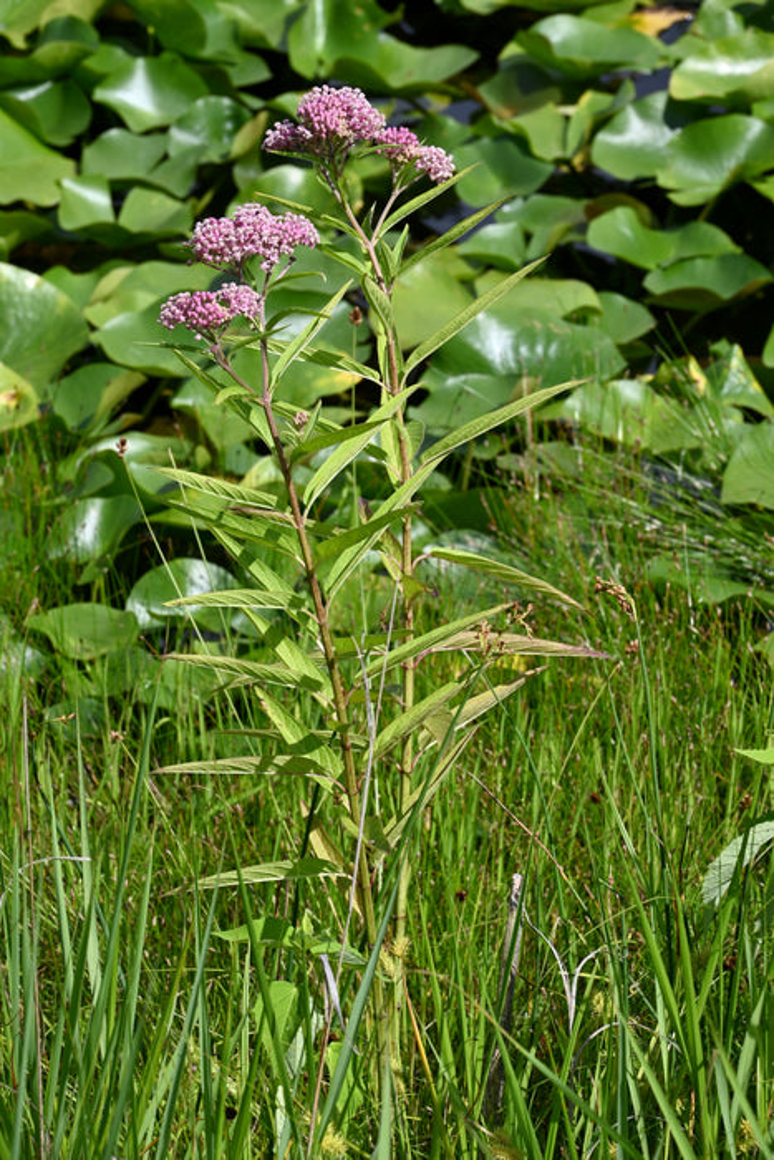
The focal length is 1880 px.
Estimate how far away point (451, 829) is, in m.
1.556
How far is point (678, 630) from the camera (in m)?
1.913
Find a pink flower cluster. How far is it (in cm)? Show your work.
Position in the image: (352, 130)
Edge pixels: (280, 121), (453, 161)
Span in the image = sqrt((453 - 280)^2 + (161 - 121)^2) = 178 px
True span ≈ 11.6 cm
Depth = focal length * true span / span in the image = 1880 * 11.6 / 178 = 122.5 cm
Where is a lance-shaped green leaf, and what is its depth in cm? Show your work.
Position in the image: (254, 768)
Edge pixels: (156, 769), (328, 771)
Span in the image = sqrt((328 - 156)^2 + (771 - 769)^2) = 172 px
True span ≈ 11.0 cm
Depth = focal length * true span / span in the image = 1880 * 11.0 / 172 = 120.2 cm
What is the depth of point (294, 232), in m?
1.204
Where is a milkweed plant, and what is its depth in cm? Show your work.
Position in the image: (300, 633)
Edge pixels: (325, 87), (383, 1139)
Span in the image = sqrt((383 - 325)^2 + (1139 - 87)^2) = 1054 px
True span ≈ 69.0 cm
Depth = focal length * true span / span in the image = 1880 * 69.0 / 1054 = 123.1 cm
